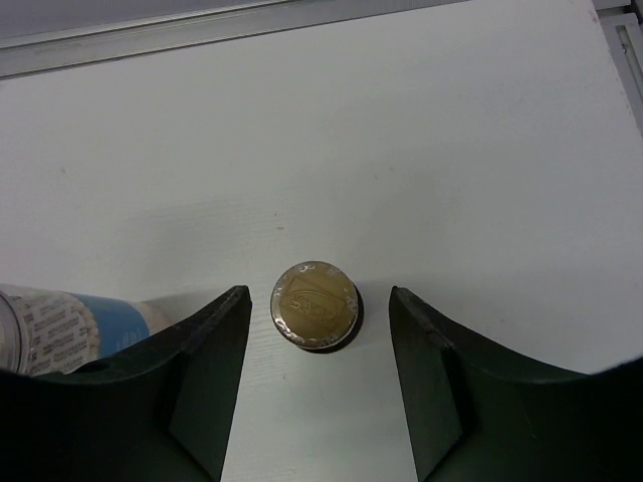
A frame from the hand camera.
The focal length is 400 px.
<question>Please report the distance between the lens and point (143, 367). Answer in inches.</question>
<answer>2.9 inches</answer>
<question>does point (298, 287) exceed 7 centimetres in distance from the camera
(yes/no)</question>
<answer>yes</answer>
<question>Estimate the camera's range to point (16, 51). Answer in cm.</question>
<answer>34.3 centimetres</answer>
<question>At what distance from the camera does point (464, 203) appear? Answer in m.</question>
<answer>0.284 metres</answer>
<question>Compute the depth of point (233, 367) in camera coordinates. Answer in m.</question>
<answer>0.122 metres</answer>
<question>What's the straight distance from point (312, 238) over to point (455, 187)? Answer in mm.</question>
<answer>110 millimetres</answer>
